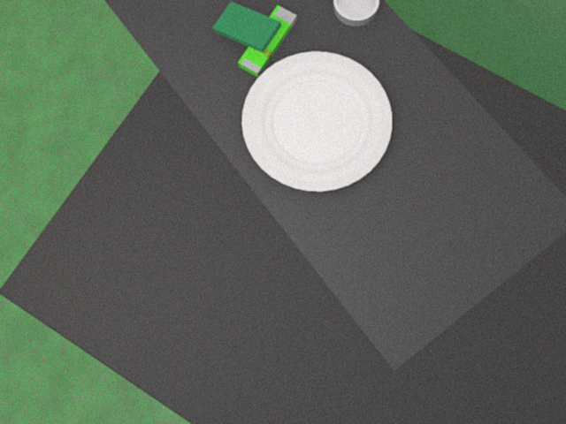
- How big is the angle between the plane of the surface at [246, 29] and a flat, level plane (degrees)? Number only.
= 11
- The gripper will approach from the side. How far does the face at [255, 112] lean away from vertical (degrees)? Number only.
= 80
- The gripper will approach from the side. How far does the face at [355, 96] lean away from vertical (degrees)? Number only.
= 70
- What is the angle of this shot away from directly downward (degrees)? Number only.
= 14
